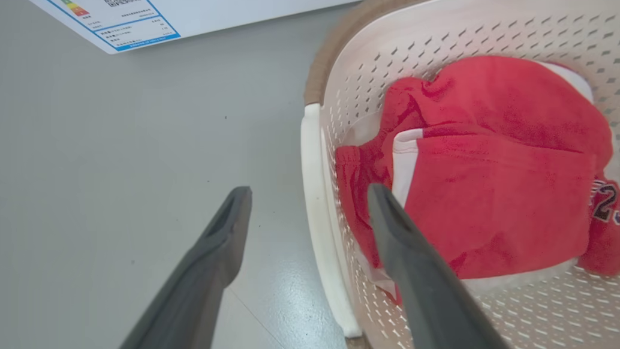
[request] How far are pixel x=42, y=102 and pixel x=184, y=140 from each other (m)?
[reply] about 0.182 m
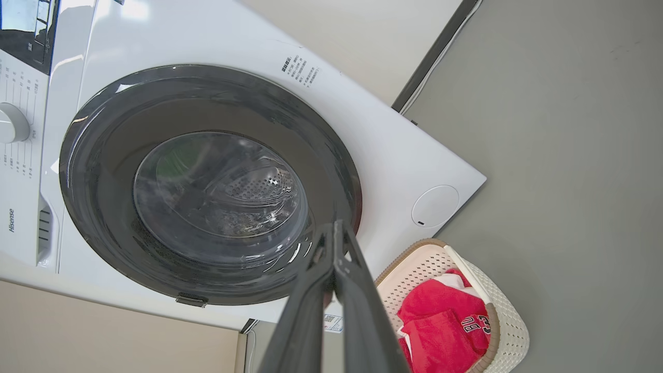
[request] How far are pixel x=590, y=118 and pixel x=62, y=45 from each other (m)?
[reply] about 0.833 m
